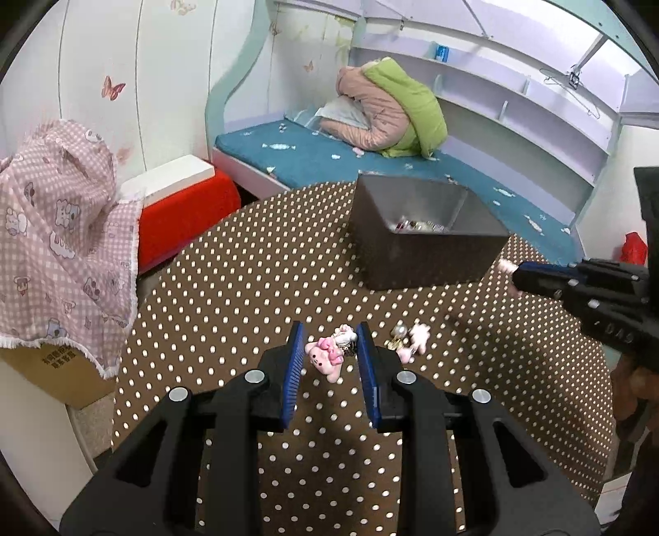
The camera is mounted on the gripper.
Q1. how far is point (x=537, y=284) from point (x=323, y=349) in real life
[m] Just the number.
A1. 0.147

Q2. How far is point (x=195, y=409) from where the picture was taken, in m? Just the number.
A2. 0.062

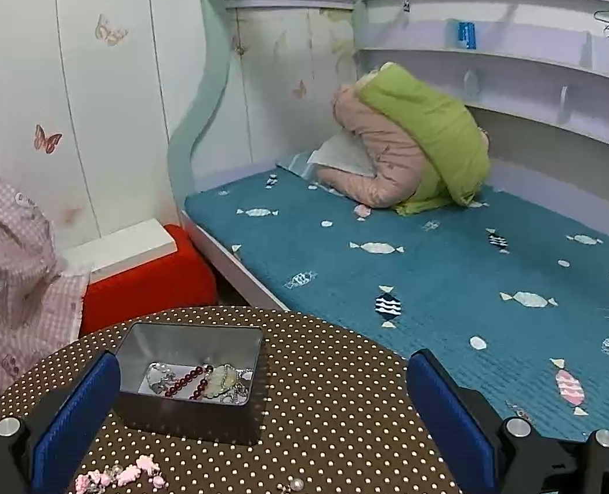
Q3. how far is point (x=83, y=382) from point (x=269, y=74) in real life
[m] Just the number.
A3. 1.748

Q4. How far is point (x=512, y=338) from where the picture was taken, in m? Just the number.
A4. 0.727

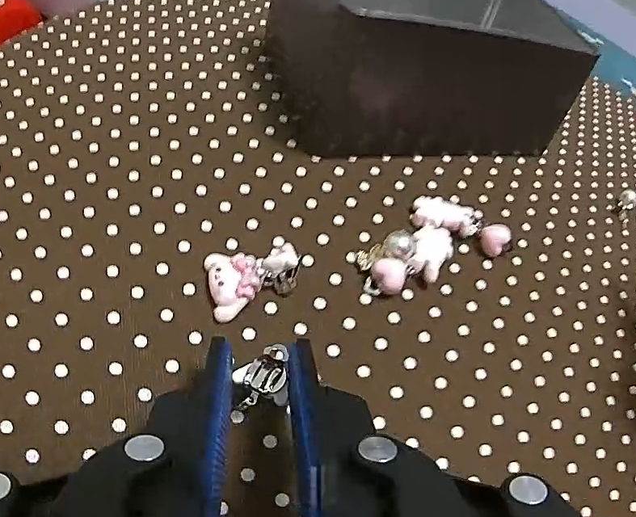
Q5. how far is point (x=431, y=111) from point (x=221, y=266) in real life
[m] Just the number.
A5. 0.113

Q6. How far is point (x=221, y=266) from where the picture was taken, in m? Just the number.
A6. 0.155

